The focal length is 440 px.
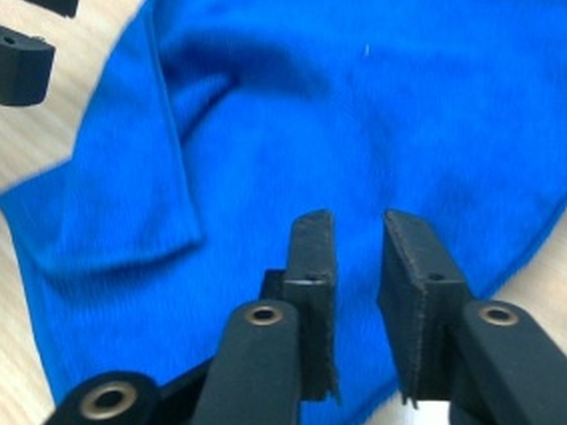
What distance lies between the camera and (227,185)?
0.625 feet

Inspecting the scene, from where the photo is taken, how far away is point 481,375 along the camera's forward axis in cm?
5.8

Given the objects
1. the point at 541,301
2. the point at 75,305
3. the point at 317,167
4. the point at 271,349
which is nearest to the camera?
the point at 271,349

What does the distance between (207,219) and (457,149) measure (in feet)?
0.36

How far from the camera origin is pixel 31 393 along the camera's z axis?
0.507 ft

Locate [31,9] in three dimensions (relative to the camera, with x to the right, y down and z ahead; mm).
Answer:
(-172, -140, 315)

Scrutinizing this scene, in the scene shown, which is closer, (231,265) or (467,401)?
(467,401)

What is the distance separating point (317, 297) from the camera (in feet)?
0.24

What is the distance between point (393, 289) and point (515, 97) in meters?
0.15

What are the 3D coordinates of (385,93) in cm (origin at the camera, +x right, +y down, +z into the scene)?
(4.9, -5.7, 20.4)

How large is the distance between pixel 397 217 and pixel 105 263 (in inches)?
4.81

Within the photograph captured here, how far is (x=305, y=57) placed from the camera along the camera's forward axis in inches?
8.57

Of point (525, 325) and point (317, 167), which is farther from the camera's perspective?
point (317, 167)

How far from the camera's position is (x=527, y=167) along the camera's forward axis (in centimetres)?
17.0

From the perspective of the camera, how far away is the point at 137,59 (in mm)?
220

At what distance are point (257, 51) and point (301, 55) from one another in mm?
22

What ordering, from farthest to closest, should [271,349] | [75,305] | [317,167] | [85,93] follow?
[85,93], [317,167], [75,305], [271,349]

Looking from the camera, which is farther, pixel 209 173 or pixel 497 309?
pixel 209 173

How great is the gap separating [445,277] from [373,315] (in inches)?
2.95

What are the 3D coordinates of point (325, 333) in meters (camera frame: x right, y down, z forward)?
(0.007, 0.020, 0.073)

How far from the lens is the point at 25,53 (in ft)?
0.46

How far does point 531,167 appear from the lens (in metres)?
0.17

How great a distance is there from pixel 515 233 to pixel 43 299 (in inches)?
7.05
